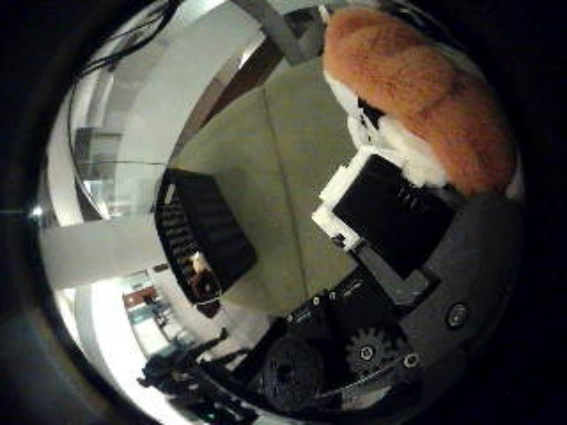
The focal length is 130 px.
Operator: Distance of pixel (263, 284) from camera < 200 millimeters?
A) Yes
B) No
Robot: B
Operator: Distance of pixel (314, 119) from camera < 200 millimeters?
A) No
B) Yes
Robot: A
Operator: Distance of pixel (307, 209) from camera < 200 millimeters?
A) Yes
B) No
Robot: B
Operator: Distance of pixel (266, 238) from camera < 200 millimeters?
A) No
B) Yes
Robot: A
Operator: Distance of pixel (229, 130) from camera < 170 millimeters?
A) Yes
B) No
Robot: B
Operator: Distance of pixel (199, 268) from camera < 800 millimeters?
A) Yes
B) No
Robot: A
